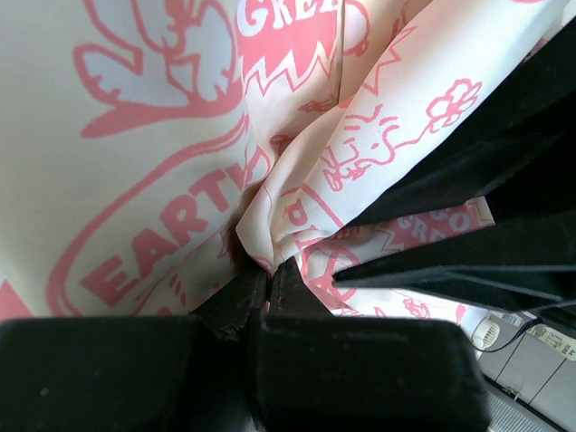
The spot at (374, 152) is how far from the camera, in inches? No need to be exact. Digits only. 4
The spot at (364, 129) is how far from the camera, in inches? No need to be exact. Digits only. 4
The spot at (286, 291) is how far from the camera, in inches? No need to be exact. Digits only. 4
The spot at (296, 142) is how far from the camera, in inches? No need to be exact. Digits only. 4
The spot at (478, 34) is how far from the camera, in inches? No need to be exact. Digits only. 3
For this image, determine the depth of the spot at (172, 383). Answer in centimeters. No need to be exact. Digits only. 3
